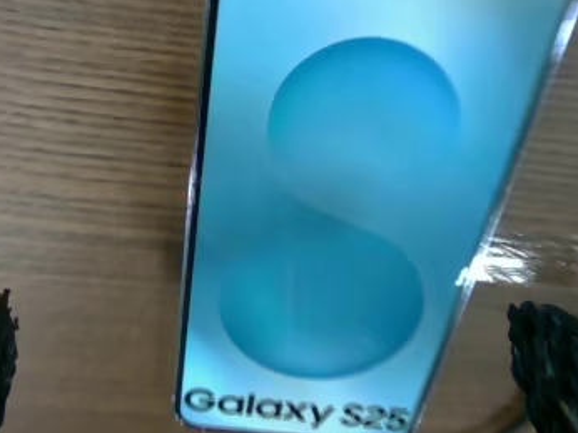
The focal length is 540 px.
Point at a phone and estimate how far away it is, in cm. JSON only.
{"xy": [395, 2], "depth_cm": 10.5}
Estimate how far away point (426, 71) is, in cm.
11.0
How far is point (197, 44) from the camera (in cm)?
11.6
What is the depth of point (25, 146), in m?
0.125
